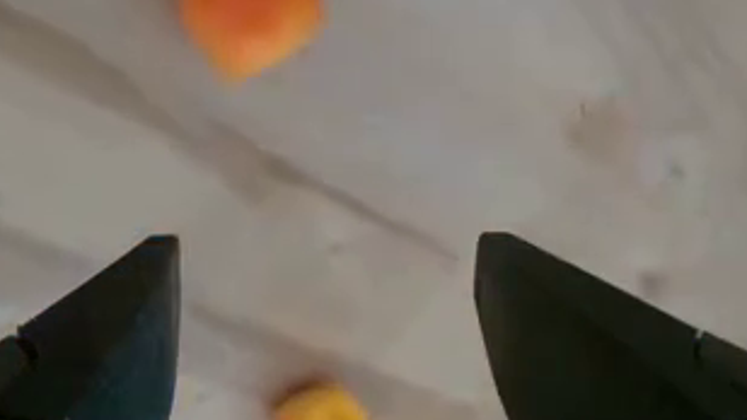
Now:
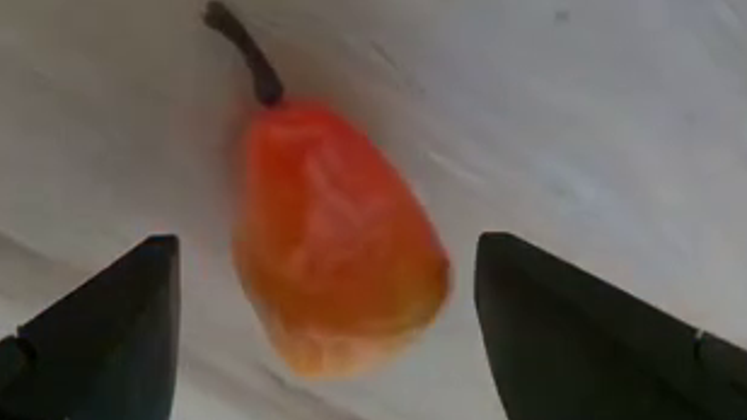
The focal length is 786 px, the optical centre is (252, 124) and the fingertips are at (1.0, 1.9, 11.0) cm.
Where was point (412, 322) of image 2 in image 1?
[302, 34]
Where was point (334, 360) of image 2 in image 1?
[247, 57]
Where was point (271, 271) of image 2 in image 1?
[198, 11]
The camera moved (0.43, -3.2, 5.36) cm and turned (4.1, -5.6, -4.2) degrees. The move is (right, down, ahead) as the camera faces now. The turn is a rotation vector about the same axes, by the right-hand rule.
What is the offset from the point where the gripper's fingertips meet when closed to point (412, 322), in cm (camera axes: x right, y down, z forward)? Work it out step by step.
Same point in image 1: (302, 34)
Lens distortion: small
Without the rotation = (302, 34) rotated by (-4.1, 5.6, 4.2) degrees = (384, 97)
Disparity in y = 97 - 322 = -225 px
Pixels from centre = 97 - 124 = -27 px
Depth = (focal length * move down - pixels from centre * move ahead) / disparity = (786 * (-3.2) - (-27) * 5.36) / (-225) = (-2515.2 - (-144.72)) / (-225) = -2370.48 / (-225) = 10.5 cm
Right of the camera = (x - centre x) * depth / focal length = (412 - 252) * 10.5 / 786 = 2.1 cm
Down from the camera = (y - centre y) * depth / focal length = (322 - 124) * 10.5 / 786 = 2.6 cm
From the fingertips = (right, down, depth) - fingertips = (2.1, 2.6, 10.5) - (1.0, 1.9, 11.0) = (1.1, 0.7, -0.5) cm
Between the fingers? yes
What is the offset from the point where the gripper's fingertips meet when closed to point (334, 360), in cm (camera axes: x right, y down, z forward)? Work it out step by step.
Same point in image 1: (247, 57)
Lens distortion: small
Without the rotation = (247, 57) rotated by (-4.1, 5.6, 4.2) degrees = (327, 116)
Disparity in y = 116 - 360 = -244 px
Pixels from centre = 116 - 124 = -8 px
Depth = (focal length * move down - pixels from centre * move ahead) / disparity = (786 * (-3.2) - (-8) * 5.36) / (-244) = (-2515.2 - (-42.88)) / (-244) = -2472.32 / (-244) = 10.1 cm
Right of the camera = (x - centre x) * depth / focal length = (334 - 252) * 10.1 / 786 = 1.1 cm
Down from the camera = (y - centre y) * depth / focal length = (360 - 124) * 10.1 / 786 = 3.0 cm
From the fingertips = (right, down, depth) - fingertips = (1.1, 3.0, 10.1) - (1.0, 1.9, 11.0) = (0.1, 1.1, -0.9) cm
Between the fingers? yes
